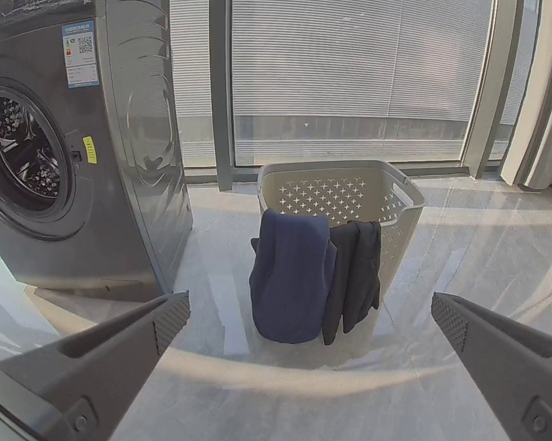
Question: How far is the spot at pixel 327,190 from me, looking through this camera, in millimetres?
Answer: 747 millimetres.

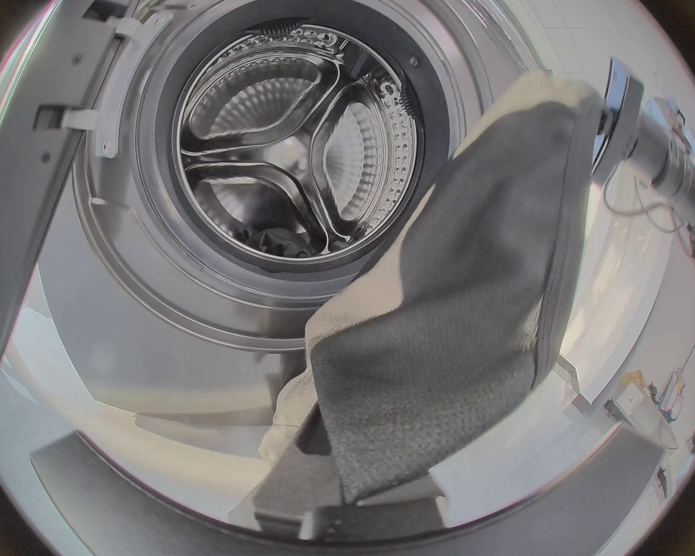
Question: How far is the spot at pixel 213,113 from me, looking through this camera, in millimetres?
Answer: 279 millimetres.

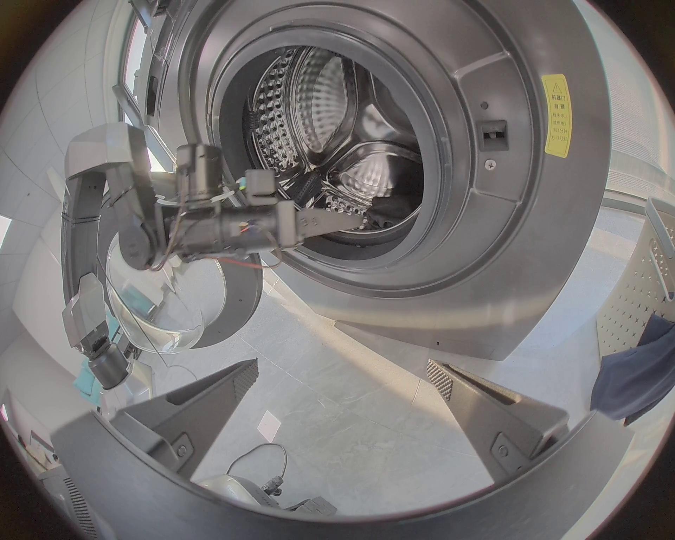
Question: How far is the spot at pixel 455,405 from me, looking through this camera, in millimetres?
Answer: 70 millimetres.

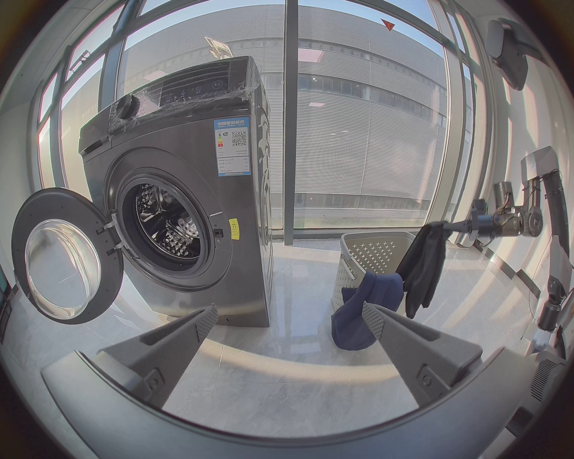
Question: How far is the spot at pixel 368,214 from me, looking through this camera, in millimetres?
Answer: 1246 millimetres.

